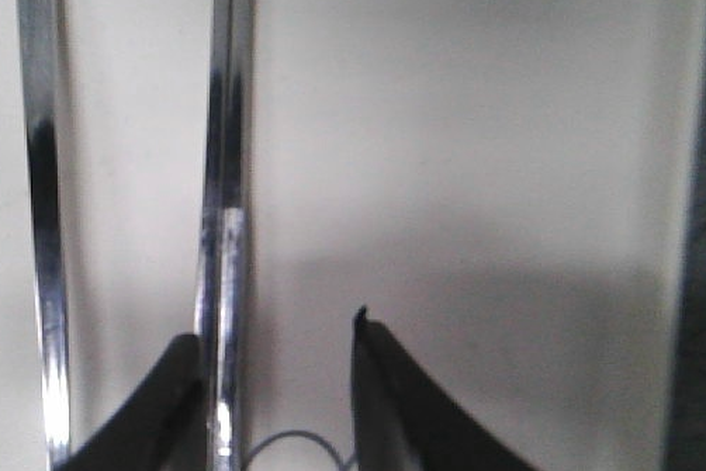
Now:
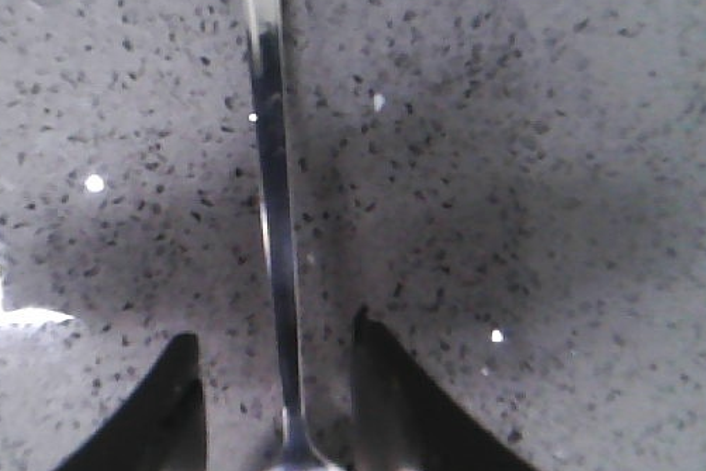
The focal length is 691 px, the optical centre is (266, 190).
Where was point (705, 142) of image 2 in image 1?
out of view
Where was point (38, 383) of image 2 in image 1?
out of view
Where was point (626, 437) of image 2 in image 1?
out of view
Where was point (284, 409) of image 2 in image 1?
out of view
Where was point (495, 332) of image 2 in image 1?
out of view
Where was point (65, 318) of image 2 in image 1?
out of view
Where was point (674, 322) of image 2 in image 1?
out of view
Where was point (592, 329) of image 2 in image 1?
out of view
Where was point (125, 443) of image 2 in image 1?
on the gripper
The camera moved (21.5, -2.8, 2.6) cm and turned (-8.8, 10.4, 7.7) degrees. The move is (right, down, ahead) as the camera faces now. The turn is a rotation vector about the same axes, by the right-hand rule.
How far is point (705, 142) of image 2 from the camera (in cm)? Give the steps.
In image 1: out of view, so can't triangulate
Depth ≈ 15.8 cm
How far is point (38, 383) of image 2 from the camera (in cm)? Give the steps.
In image 1: out of view, so can't triangulate
Depth ≈ 15.0 cm
